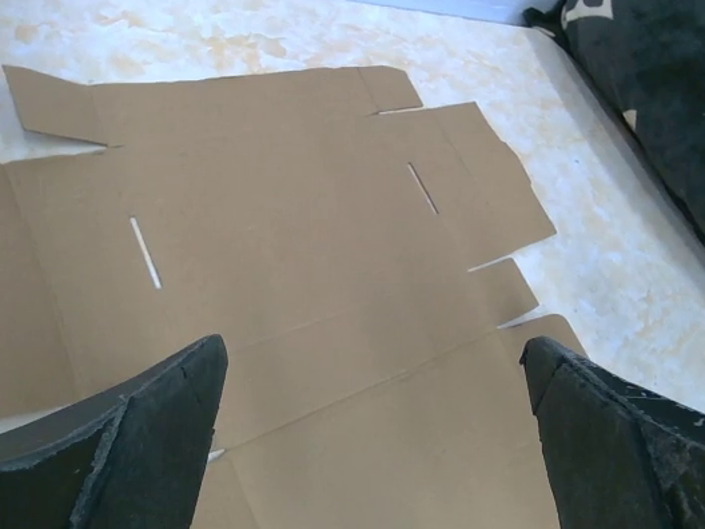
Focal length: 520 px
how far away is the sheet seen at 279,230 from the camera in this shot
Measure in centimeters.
42cm

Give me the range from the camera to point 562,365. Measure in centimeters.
12cm

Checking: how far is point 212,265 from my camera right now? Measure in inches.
15in

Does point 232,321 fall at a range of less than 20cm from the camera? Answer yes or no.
no

